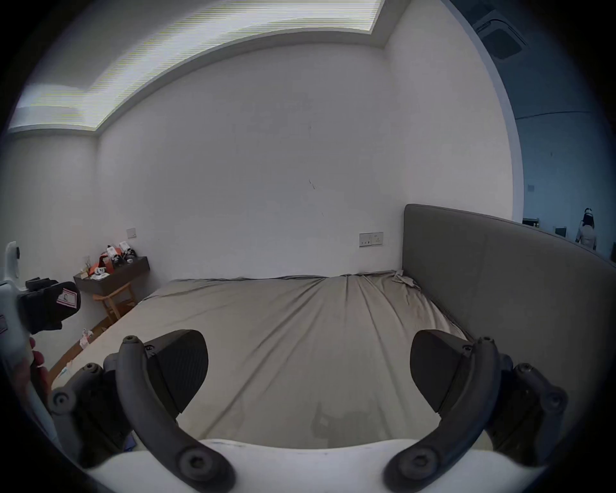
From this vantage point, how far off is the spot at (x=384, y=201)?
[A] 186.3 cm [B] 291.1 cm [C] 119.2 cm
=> [C]
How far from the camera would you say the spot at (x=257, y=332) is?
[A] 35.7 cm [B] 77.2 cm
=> [B]
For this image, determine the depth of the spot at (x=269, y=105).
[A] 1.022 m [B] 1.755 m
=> [A]
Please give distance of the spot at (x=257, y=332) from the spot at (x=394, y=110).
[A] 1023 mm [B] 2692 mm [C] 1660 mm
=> [C]
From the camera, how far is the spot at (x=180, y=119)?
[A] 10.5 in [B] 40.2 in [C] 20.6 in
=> [B]
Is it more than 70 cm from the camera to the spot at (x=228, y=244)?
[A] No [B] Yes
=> [B]
